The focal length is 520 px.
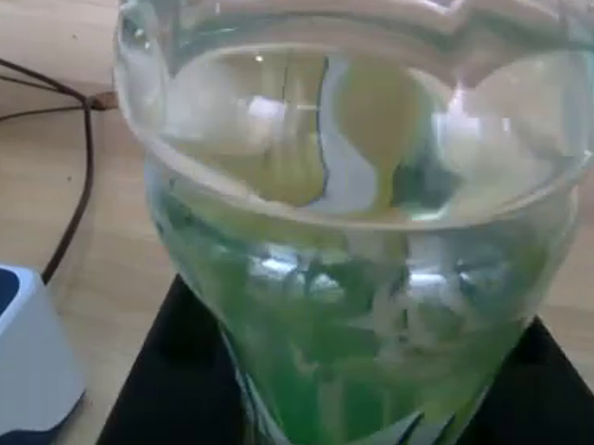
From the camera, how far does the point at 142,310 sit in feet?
0.846

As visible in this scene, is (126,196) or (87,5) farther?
(87,5)

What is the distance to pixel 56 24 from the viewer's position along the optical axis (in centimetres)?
49.2

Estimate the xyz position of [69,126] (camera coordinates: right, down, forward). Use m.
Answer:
(-0.192, -0.081, 0.439)

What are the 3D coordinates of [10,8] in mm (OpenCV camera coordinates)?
(-274, -204, 495)

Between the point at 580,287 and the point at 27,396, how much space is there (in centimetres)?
25.8

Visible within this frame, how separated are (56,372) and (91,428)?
3.0cm

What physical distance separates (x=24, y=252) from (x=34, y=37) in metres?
0.304

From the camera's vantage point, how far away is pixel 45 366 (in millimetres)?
185

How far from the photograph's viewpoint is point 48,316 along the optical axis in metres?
0.185

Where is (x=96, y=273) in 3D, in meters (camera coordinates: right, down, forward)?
(-0.109, 0.028, 0.283)

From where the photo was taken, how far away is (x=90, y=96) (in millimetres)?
494

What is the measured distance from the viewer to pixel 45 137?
42.3cm

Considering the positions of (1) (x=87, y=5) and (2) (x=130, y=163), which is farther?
(1) (x=87, y=5)

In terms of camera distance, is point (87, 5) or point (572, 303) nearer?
point (572, 303)

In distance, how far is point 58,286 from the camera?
0.277 meters

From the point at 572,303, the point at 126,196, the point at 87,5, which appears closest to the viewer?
the point at 572,303

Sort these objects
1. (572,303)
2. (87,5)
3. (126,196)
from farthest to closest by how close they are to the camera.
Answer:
(87,5) → (126,196) → (572,303)

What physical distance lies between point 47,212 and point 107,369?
14.8cm

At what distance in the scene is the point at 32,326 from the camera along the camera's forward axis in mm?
177

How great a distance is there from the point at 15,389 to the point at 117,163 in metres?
0.239

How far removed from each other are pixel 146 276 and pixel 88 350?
5.2 centimetres

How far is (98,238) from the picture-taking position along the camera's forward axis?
309 millimetres
